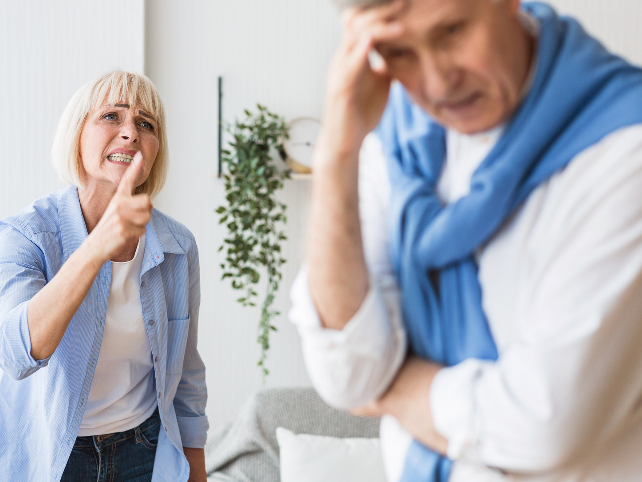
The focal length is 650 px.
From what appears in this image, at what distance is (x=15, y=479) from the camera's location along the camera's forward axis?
1494 millimetres

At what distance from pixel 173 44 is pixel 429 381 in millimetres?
2664

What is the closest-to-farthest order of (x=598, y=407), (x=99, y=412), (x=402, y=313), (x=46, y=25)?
(x=598, y=407), (x=402, y=313), (x=99, y=412), (x=46, y=25)

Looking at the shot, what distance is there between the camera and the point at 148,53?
119 inches

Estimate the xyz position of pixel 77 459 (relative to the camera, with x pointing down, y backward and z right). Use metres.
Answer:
(0.51, -1.49, -0.57)

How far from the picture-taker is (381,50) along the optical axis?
0.75m

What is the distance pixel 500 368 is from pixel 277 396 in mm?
2151

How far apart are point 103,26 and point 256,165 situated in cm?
93

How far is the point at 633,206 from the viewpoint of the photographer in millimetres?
665

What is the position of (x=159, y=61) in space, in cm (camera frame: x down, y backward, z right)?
(-86, -305, -77)

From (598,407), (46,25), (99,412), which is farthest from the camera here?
(46,25)

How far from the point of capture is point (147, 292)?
160cm

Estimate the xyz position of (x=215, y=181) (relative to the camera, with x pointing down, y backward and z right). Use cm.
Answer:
(-29, -311, -51)

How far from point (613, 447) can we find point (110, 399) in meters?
1.16

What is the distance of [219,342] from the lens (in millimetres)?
3143

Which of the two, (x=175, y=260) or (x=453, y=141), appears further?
(x=175, y=260)

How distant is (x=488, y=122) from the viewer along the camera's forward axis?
767 mm

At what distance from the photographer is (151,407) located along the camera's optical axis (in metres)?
1.62

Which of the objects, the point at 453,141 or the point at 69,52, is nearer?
the point at 453,141

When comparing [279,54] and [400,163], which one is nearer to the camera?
[400,163]

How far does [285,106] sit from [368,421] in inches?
59.4

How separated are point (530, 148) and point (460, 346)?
0.24m

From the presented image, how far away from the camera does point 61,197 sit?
5.26 ft
